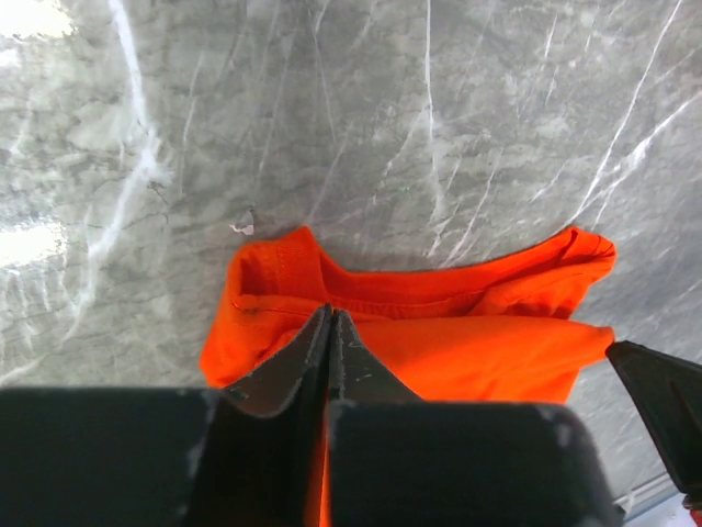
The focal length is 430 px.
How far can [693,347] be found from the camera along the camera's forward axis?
41.6cm

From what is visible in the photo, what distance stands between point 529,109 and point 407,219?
0.079 meters

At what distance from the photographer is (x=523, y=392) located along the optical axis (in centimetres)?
26.8

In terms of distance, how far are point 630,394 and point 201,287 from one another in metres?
0.248

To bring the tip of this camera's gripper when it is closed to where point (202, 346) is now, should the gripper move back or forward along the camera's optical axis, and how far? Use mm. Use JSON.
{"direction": "forward", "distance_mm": 38}

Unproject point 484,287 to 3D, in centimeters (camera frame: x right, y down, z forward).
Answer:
(7.5, 1.2, 23.9)

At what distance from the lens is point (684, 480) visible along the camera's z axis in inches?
8.79

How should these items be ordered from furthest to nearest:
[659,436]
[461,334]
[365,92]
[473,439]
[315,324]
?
1. [659,436]
2. [461,334]
3. [365,92]
4. [315,324]
5. [473,439]

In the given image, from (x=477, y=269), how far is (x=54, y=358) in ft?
0.655

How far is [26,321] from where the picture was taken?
154 millimetres

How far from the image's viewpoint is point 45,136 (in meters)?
0.132

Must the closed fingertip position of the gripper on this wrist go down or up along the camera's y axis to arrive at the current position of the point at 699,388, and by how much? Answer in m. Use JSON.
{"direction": "down", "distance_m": 0.047}

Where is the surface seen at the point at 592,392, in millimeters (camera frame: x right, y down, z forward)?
(211, 109, 369)

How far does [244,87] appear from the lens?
0.488ft

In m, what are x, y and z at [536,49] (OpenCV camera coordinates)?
(0.084, -0.097, 0.191)

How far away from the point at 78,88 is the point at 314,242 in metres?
0.094

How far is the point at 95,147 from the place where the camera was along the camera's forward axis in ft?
0.454

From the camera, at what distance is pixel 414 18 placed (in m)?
0.162

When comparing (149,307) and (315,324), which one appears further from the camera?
(149,307)

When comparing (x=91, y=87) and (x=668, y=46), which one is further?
(x=668, y=46)

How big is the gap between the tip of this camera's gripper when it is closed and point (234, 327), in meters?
0.039

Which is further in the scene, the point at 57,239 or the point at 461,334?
the point at 461,334

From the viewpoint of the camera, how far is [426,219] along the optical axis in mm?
208

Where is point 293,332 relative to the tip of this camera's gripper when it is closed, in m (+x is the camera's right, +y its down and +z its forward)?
(-0.016, 0.008, 0.019)

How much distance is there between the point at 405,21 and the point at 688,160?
231 mm

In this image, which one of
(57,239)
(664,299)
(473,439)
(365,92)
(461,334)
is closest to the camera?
(473,439)

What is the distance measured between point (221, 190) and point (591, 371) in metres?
0.332
